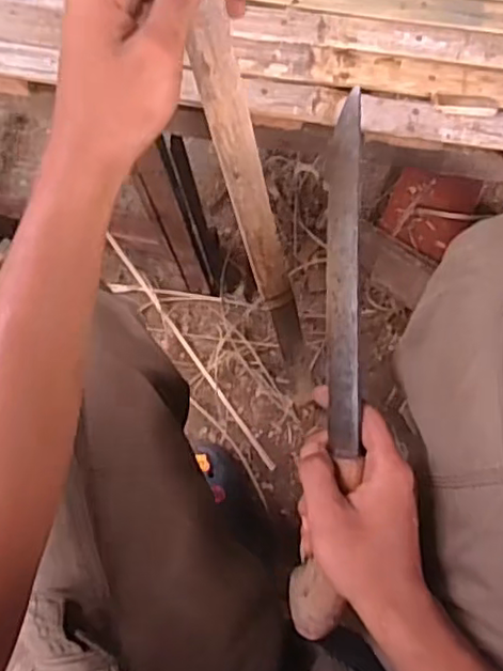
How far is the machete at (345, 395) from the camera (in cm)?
45.5
